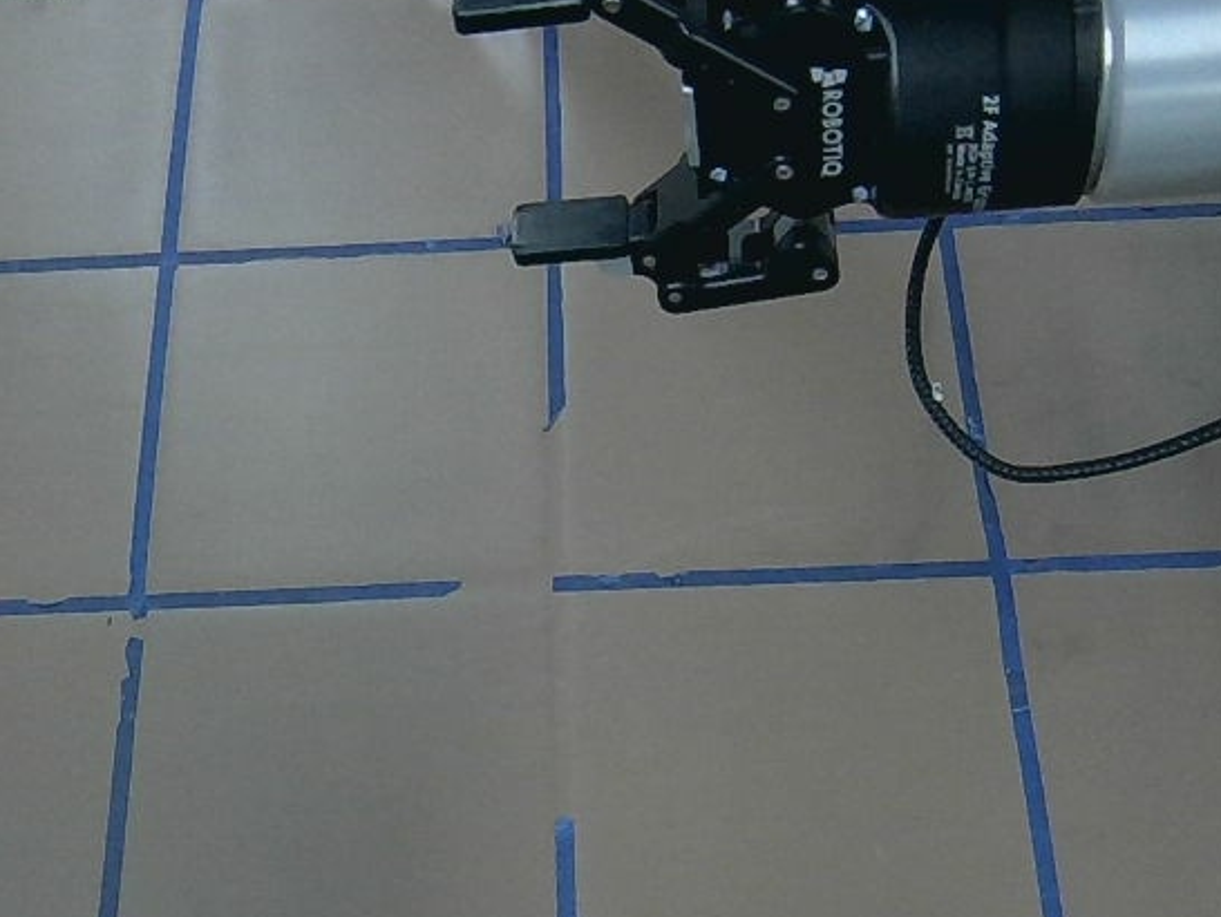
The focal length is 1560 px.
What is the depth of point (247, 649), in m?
0.876
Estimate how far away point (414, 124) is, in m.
1.033
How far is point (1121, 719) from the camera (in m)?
0.833
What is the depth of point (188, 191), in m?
1.012
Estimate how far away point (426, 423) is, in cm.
93.5
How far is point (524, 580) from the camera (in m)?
0.886
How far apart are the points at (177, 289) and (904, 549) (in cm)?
47.5
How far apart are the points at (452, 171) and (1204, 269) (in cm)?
46.8
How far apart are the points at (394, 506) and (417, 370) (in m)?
0.094
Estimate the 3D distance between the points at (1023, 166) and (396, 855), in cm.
51.4
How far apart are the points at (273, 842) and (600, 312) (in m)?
0.376
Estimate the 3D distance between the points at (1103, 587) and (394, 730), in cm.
40.0
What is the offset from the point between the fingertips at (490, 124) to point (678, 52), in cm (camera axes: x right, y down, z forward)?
5.2, -0.5, -4.7
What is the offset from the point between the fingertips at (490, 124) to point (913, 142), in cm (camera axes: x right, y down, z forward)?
11.6, 2.0, -4.8
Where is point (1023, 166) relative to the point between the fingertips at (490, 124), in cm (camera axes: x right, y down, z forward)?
14.7, 2.6, -4.5
